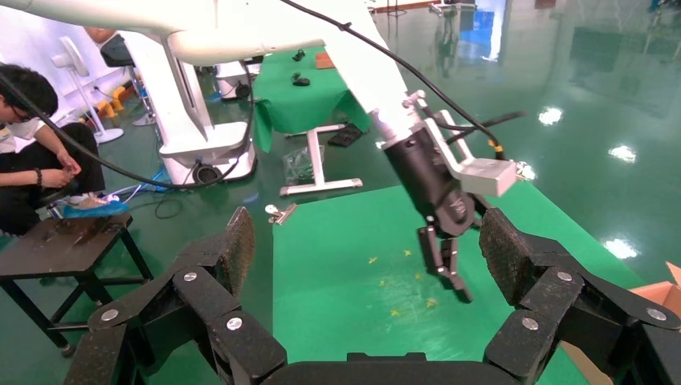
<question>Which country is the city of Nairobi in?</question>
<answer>Nairobi is in Kenya.</answer>
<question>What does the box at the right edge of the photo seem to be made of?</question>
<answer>Brown cardboard</answer>
<question>Let me know the depth of the spot at pixel 631,283.</question>
<answer>54.5 cm.</answer>
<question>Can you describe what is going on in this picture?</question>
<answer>A white robot arm with a black gripper reaches down over a green tabletop that has a few small yellow marks on it. The black jaws of another gripper frame the bottom of the view. Behind them is a room with a shiny green floor, more equipment and a person sitting at the left.</answer>
<question>How much more distant from the viewpoint is the spot at pixel 279,110 than the dark stool @ 67,241?</question>
<answer>49.8 cm.</answer>
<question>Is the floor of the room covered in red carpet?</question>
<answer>No, the floor is smooth, shiny and green.</answer>
<question>How far away does the spot at pixel 458,331 sit from the point where this was shot?</question>
<answer>50.0 cm.</answer>
